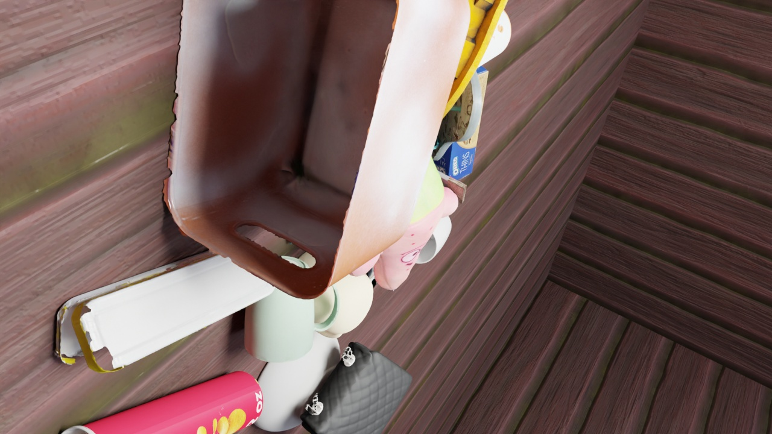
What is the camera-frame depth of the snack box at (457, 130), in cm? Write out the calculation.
Edge pixels: (478, 67), (459, 180)
Real size across the view ~ 18.3 cm
Apparent size = sqrt((478 - 459)**2 + (180 - 67)**2) = 115 px
Focal length ~ 550 px
Depth = focal length * real size / apparent size = 550 * 18.3 / 115 = 87.5 cm
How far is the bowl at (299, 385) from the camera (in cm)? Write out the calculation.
Edge pixels: (320, 334), (262, 429)
Real size across the view ~ 16.8 cm
Apparent size = sqrt((320 - 262)**2 + (429 - 334)**2) = 111 px
Depth = focal length * real size / apparent size = 550 * 16.8 / 111 = 83.2 cm
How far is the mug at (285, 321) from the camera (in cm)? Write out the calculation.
Edge pixels: (244, 317), (336, 317)
Real size across the view ~ 10.8 cm
Apparent size = 336 - 244 = 92 px
Depth = focal length * real size / apparent size = 550 * 10.8 / 92 = 64.6 cm
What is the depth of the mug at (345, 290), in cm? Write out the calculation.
Edge pixels: (306, 252), (339, 337)
Real size across the view ~ 12.2 cm
Apparent size = sqrt((339 - 306)**2 + (337 - 252)**2) = 91 px
Depth = focal length * real size / apparent size = 550 * 12.2 / 91 = 73.7 cm
